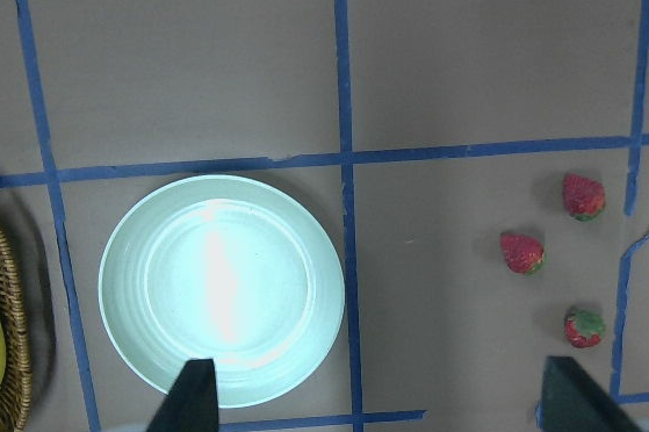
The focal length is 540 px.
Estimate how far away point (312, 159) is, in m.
0.44
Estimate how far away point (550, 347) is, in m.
0.49
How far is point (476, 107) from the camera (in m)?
0.44
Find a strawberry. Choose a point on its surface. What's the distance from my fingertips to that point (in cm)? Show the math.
Where the fingertips would meet: pixel (378, 372), depth: about 15.9 cm
Strawberry: pixel (583, 195), depth: about 43.0 cm
Forward = object depth - fingertip depth = 43.0 - 15.9 = 27.1 cm
Right of the fingertips: about 18.2 cm
Down from the fingertips: about -7.4 cm
Straight-line distance = sqrt(forward^2 + right^2 + down^2) = sqrt(27.1^2 + 18.2^2 + (-7.4)^2) = 33.5 cm
